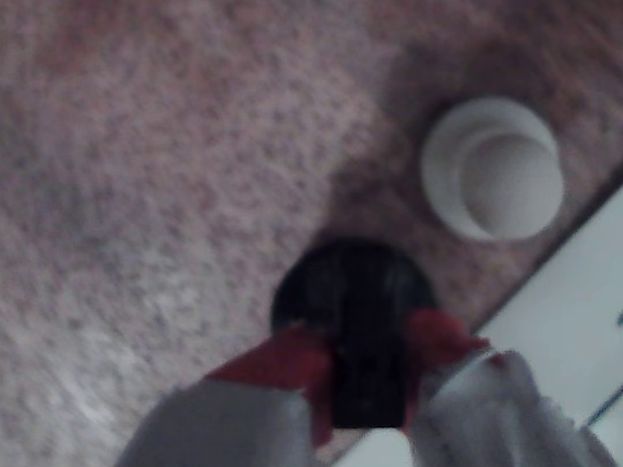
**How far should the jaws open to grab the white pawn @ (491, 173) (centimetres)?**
Something like 1.9 centimetres.

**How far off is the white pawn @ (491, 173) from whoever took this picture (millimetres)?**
It's about 127 millimetres away.

